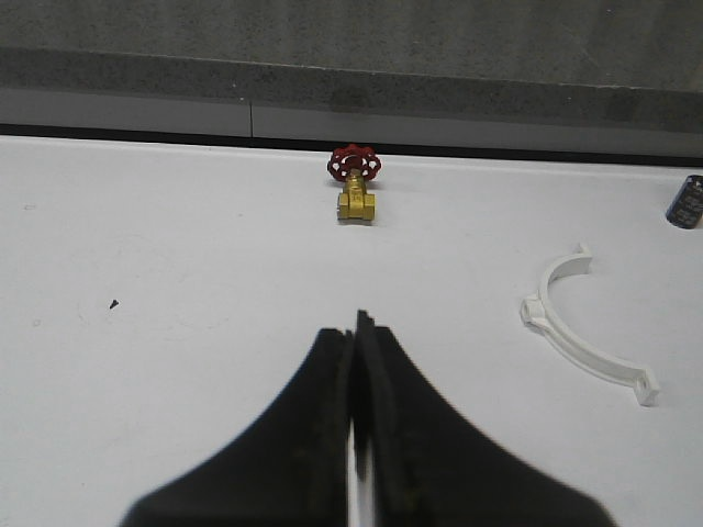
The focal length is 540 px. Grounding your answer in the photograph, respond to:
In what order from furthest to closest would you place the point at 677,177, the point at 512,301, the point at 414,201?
the point at 677,177 → the point at 414,201 → the point at 512,301

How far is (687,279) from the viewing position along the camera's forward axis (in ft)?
1.57

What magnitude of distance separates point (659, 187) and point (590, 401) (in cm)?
31.9

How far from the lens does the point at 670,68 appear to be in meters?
0.59

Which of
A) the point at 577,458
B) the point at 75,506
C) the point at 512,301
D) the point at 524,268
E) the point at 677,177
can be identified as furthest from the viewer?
the point at 677,177

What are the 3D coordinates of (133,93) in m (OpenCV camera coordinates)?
(-0.219, -0.145, 0.541)

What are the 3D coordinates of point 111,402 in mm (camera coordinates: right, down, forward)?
(-154, 104, 346)

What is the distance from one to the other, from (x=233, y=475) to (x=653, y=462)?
364mm

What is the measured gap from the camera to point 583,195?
56.4 centimetres

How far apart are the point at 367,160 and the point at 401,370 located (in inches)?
17.17

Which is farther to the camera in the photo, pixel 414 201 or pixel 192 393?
pixel 414 201

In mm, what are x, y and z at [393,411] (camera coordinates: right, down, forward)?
(6, 27, 84)

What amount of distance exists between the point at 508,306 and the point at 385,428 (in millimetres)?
379

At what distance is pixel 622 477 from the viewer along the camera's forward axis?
0.34 m

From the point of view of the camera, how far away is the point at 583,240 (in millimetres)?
509

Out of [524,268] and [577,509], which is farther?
[524,268]

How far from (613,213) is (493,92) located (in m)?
0.17

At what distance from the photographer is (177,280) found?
1.409ft

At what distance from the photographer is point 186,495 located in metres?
0.06

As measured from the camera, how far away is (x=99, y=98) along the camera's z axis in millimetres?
544

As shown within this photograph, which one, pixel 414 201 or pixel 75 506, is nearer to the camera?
pixel 75 506

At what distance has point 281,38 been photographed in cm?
56.4

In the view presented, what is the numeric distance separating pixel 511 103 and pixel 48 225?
44.9cm
